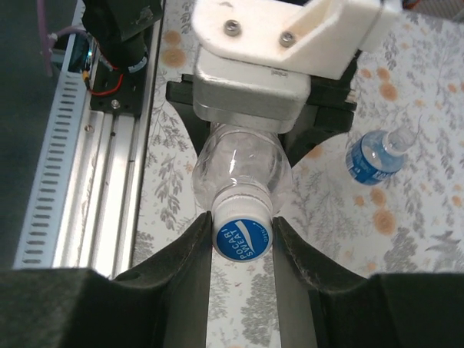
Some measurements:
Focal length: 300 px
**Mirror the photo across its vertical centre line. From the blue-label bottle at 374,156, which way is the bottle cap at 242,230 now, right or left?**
right

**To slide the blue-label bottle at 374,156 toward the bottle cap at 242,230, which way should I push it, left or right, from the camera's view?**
left

